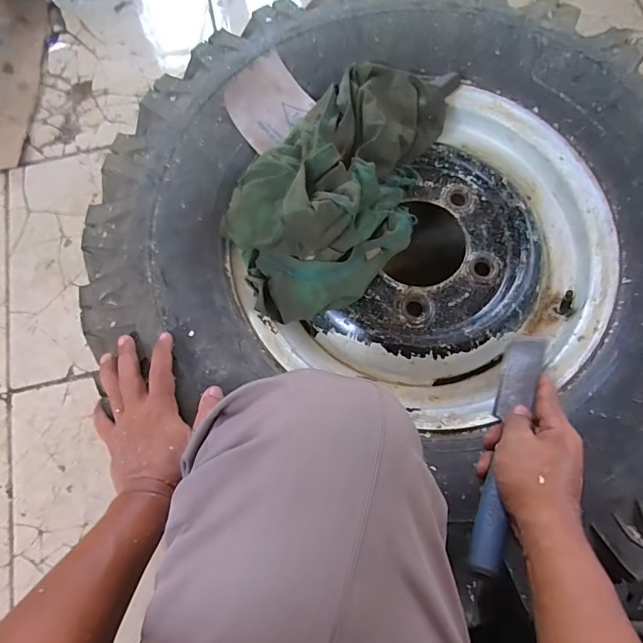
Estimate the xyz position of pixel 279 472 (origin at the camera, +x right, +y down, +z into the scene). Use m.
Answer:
(-0.021, 0.076, 0.221)

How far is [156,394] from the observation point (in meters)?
0.412

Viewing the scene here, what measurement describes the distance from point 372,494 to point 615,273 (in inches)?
16.99

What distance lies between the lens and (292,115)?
1.815 feet

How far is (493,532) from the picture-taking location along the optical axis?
0.339m

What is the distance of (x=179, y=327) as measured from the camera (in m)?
0.451

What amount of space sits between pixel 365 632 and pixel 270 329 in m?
0.322

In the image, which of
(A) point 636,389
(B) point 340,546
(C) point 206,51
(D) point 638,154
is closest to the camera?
(B) point 340,546

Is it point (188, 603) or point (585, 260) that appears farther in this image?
point (585, 260)

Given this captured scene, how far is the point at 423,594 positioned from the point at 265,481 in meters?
0.102

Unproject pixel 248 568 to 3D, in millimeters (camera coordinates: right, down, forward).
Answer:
(-36, 120, 214)

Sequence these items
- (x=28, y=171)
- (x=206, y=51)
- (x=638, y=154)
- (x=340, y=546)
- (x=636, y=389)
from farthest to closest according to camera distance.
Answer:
(x=28, y=171)
(x=206, y=51)
(x=638, y=154)
(x=636, y=389)
(x=340, y=546)

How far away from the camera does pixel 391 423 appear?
0.791 ft

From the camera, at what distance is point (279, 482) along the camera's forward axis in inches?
8.65

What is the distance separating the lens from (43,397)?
0.645m

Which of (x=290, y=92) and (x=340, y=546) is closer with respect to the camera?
(x=340, y=546)

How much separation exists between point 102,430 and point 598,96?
0.666 meters

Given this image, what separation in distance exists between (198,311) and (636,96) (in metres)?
0.564

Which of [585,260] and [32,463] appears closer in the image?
[585,260]

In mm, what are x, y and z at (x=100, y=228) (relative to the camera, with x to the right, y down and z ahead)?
(-254, -107, 502)

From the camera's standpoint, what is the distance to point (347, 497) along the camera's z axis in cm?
21.8

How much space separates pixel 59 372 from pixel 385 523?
60.9 centimetres

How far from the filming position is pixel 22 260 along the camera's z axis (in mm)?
714
